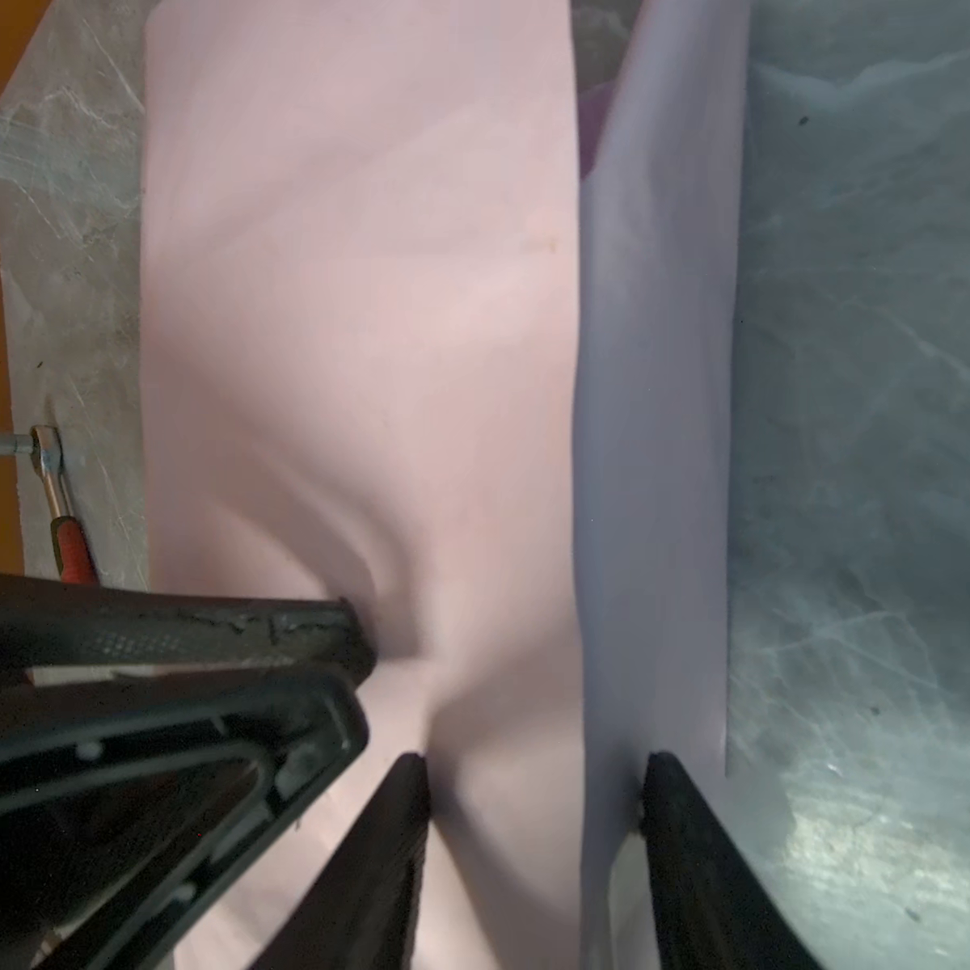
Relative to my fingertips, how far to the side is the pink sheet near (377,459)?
My estimate is 1.0 in to the left.
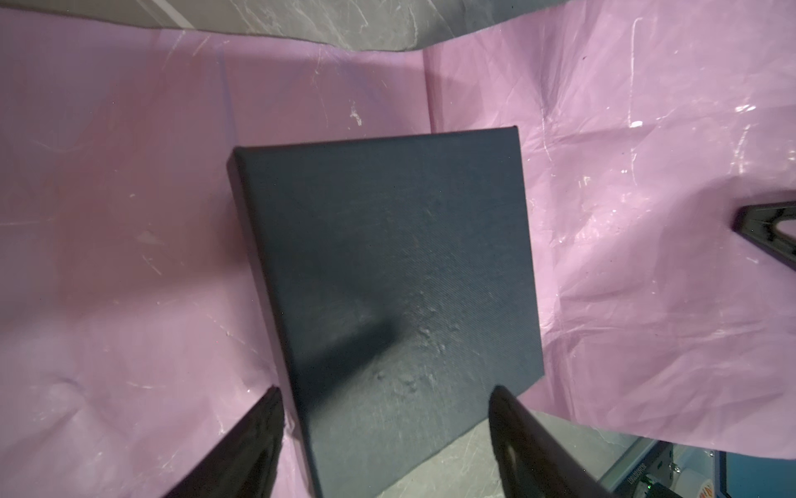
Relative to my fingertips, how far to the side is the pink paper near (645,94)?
My estimate is 5.1 in to the right.
